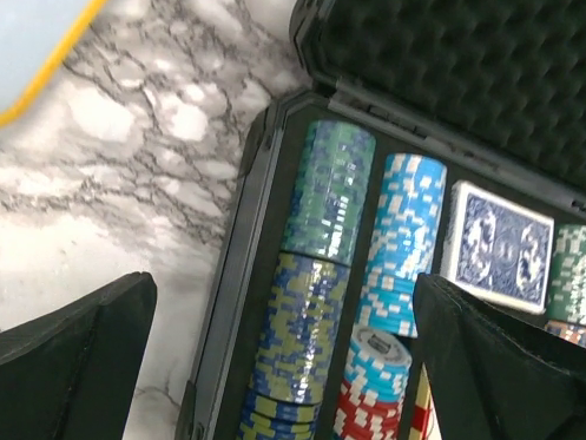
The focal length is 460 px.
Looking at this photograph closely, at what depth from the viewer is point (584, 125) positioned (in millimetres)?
322

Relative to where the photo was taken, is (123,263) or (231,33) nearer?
(123,263)

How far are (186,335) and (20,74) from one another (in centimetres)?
15.1

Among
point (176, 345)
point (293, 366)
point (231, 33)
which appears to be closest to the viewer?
point (293, 366)

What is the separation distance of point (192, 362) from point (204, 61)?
0.562ft

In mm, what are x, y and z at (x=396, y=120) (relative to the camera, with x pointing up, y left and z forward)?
(56, -59, 262)

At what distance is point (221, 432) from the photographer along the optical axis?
0.212 metres

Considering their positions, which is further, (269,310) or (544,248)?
(544,248)

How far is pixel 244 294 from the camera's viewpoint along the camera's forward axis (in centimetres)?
21.9

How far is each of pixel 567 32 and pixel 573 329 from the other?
7.59 inches

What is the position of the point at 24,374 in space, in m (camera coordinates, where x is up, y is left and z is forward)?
(-0.027, 0.046, 0.080)

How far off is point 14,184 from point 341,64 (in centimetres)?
17.5

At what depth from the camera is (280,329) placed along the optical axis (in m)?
0.216

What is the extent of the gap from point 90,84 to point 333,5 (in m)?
0.130

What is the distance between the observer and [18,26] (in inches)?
7.68

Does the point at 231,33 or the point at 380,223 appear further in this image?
the point at 231,33

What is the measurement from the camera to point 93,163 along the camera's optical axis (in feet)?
0.787

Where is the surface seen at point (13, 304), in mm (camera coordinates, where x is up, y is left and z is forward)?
(-41, 134, 221)

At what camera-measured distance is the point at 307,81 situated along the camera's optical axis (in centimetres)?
29.8

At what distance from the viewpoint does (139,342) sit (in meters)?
0.135

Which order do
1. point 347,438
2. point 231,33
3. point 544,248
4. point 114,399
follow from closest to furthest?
point 114,399
point 347,438
point 231,33
point 544,248

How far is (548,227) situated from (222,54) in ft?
0.792

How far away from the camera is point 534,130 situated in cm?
31.0
